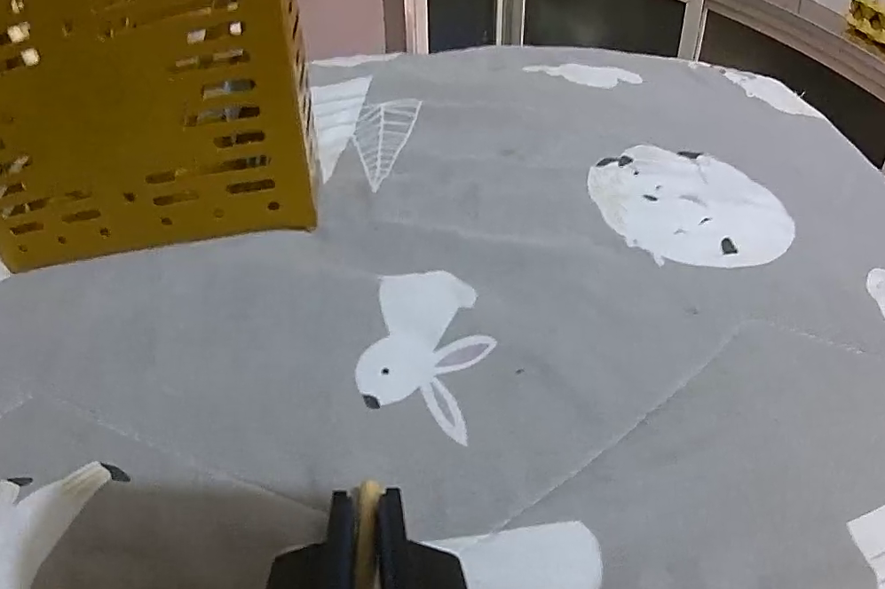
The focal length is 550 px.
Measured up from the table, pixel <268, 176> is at 2.1 centimeters.
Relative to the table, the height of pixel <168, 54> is 7.7 centimeters.
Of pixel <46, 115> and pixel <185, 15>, pixel <46, 115> is lower.
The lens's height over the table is 13.0 centimeters.
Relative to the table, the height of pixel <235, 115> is 4.9 centimeters.
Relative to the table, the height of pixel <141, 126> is 5.2 centimeters.
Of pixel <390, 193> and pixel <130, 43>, pixel <130, 43> is higher.
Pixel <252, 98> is 5.4 centimeters above the table.
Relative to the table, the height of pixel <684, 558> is 0.0 centimeters.
